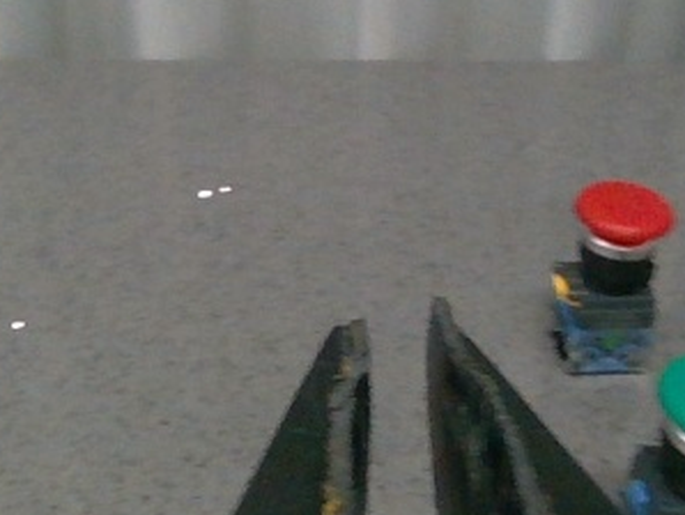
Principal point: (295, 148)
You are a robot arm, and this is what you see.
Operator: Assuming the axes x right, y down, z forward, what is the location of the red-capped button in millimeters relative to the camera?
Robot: (126, 25, 350)
